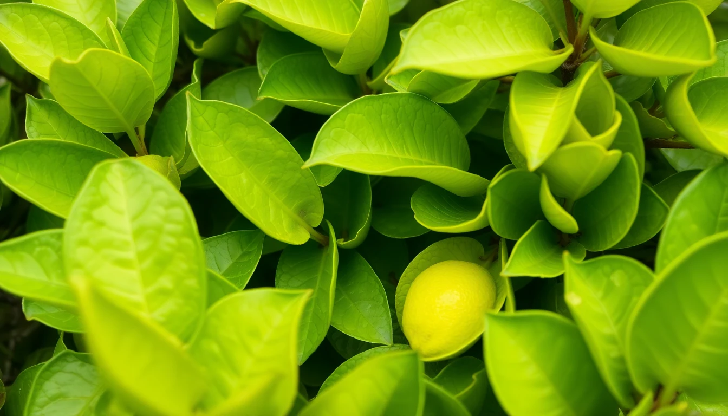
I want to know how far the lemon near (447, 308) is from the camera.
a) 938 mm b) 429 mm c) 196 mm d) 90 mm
b

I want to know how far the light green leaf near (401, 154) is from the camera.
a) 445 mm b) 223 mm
a

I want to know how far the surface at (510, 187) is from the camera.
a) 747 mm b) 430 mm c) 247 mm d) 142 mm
b

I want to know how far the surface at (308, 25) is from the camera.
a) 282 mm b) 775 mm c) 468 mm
c

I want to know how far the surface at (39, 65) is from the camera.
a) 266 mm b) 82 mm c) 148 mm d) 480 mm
d

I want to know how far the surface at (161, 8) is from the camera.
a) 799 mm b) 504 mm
b

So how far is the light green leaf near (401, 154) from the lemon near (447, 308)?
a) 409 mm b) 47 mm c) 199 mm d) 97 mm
d

